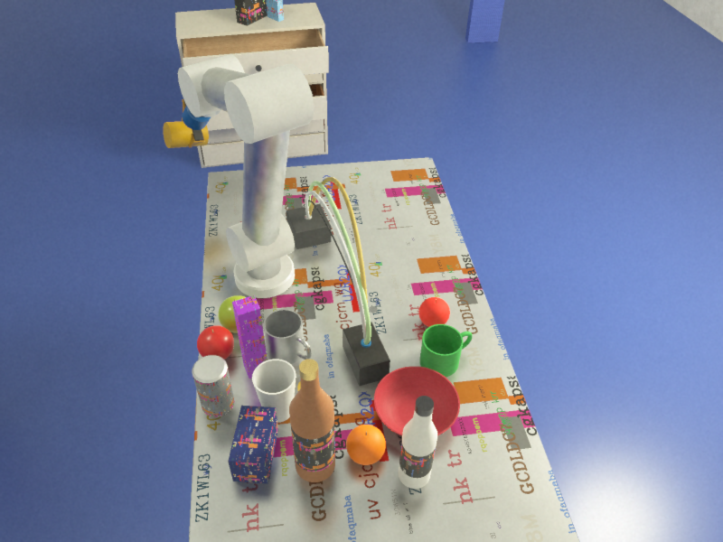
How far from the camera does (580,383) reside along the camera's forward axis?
2280mm

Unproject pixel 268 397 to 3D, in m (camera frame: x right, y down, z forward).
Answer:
(-0.174, 0.238, 1.193)

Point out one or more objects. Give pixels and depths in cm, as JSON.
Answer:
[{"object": "can", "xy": [213, 386], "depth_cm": 120.2}, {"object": "bottle", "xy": [417, 445], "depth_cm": 107.4}, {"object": "box", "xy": [253, 444], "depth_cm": 115.0}]

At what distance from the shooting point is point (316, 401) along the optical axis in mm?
1035

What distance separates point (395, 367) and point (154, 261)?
1.648 metres

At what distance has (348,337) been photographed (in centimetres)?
134.6

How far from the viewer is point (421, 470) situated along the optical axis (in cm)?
112.7

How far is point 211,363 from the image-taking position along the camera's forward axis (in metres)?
1.219

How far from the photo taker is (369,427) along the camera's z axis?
46.84 inches

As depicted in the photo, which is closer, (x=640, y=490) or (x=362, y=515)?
(x=362, y=515)

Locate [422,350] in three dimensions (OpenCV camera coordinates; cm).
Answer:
(12.9, 16.7, 134.2)

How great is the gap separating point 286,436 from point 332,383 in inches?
6.06

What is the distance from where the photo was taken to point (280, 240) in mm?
1442

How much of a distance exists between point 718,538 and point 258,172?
5.662 ft

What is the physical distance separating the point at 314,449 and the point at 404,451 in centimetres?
15.7

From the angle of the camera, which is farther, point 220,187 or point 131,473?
point 131,473

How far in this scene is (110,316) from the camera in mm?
2471

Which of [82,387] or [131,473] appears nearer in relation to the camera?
[131,473]
